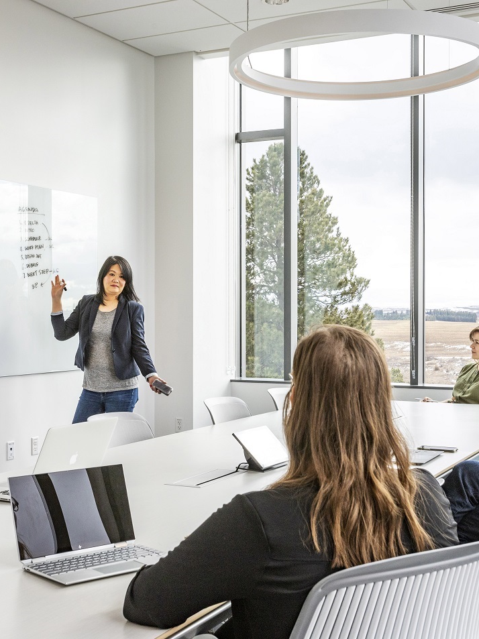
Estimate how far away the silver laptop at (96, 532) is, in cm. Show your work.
Edges: (27, 570), (158, 550)
True span: about 31.0 cm
Span in the image = sqrt((158 - 27)^2 + (570 - 550)^2) = 133 px
Focal length: about 780 px
Distance = focal length * true span / span in the image = 780 * 31.0 / 133 = 181.8 cm
